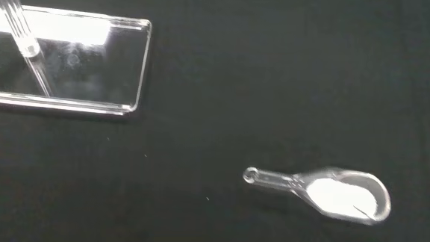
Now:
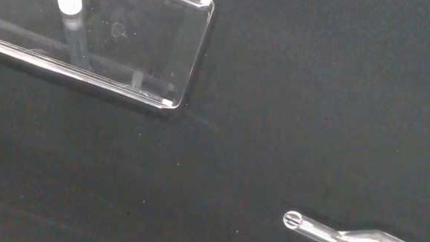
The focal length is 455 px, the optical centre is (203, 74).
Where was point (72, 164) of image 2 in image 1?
[52, 175]
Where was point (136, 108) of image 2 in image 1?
[100, 118]
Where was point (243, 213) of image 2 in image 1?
[210, 181]
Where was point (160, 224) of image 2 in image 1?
[139, 206]
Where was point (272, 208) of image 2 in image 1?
[235, 172]
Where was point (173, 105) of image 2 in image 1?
[131, 108]
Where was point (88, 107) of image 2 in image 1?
[58, 126]
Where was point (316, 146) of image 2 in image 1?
[263, 114]
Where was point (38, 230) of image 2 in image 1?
[32, 235]
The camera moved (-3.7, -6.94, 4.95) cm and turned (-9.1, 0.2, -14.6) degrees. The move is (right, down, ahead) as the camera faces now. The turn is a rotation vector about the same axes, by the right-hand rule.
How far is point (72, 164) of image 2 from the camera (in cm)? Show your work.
Same point in image 1: (52, 175)
Lens distortion: small
Without the rotation = (52, 175) rotated by (9.1, -0.2, 14.6) degrees = (41, 61)
Shift in y = 61 - 164 = -103 px
Pixels from centre = 61 - 74 = -13 px
Depth = (focal length × move down - pixels from centre × move ahead) / shift = (455 × (-6.94) - (-13) × 4.95) / (-103) = (-3157.7 - (-64.35)) / (-103) = -3093.35 / (-103) = 30.0 cm
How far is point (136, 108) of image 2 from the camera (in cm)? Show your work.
Same point in image 1: (100, 118)
Lens distortion: small
Without the rotation = (100, 118) rotated by (9.1, -0.2, 14.6) degrees = (100, 19)
Shift in y = 19 - 108 = -89 px
Pixels from centre = 19 - 74 = -55 px
Depth = (focal length × move down - pixels from centre × move ahead) / shift = (455 × (-6.94) - (-55) × 4.95) / (-89) = (-3157.7 - (-272.25)) / (-89) = -2885.45 / (-89) = 32.4 cm
